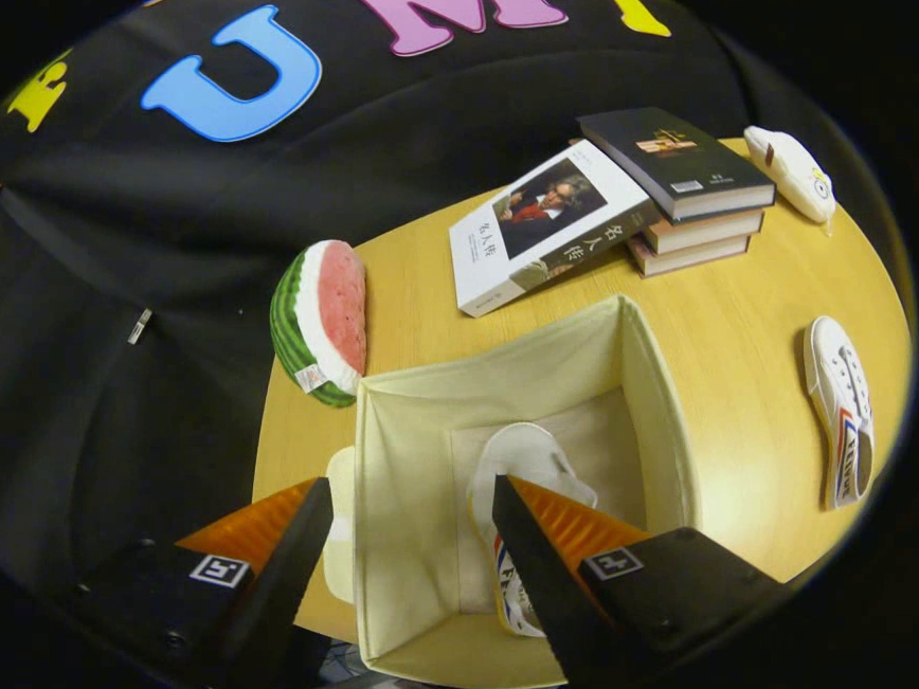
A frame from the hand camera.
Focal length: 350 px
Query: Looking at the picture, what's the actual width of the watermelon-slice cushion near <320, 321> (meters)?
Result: 0.144 m
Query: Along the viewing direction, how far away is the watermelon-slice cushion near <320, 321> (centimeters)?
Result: 46.1 cm
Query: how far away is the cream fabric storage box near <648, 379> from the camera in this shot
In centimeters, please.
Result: 17.6 cm
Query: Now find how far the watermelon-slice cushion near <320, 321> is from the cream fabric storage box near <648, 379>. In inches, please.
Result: 15.7 in
